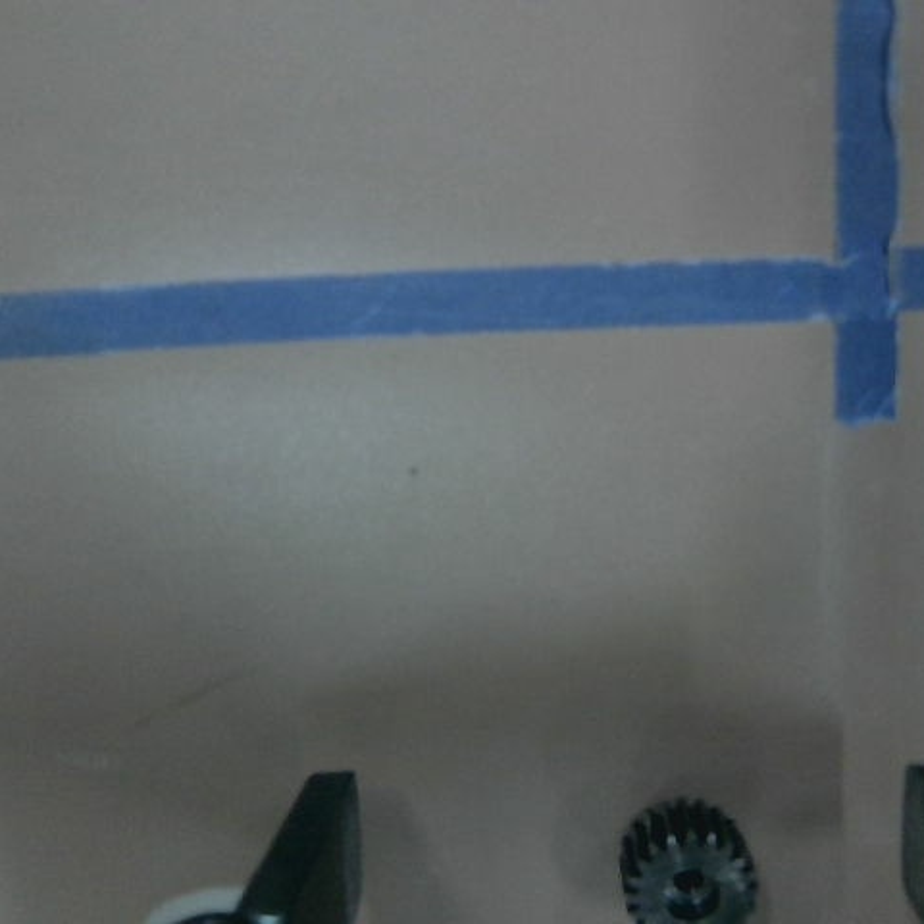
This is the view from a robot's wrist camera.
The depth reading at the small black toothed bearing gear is 14.5 centimetres.
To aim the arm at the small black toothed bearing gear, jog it 0.9 centimetres to the right and 0.5 centimetres down.
